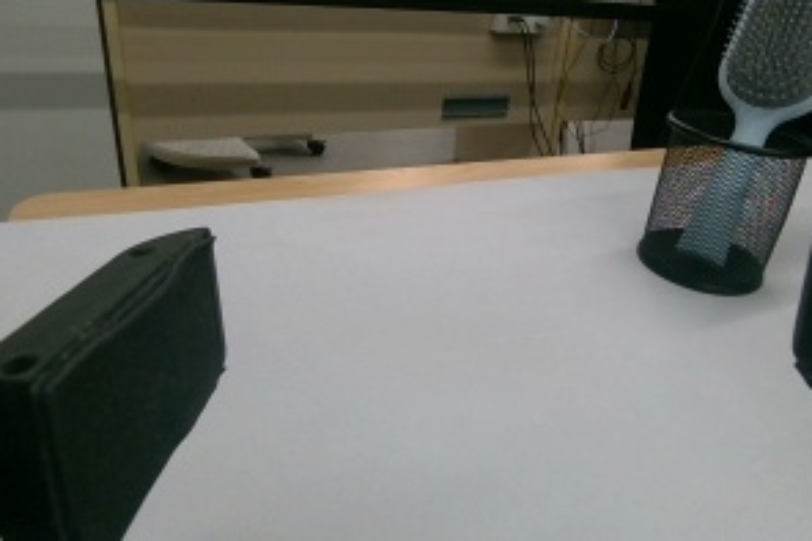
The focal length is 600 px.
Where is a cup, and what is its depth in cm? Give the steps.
Pixel: (728, 182)
Edges: (698, 290), (738, 144)
Size in the image = √((738 - 698)² + (290 - 144)²) = 151 px
True size ≈ 9.3 cm
Distance from the camera = focal length · true size / size in the image = 600 · 9.3 / 151 = 37.0 cm
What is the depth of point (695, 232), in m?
0.367
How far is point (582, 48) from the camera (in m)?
1.694
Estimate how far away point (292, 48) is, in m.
1.394
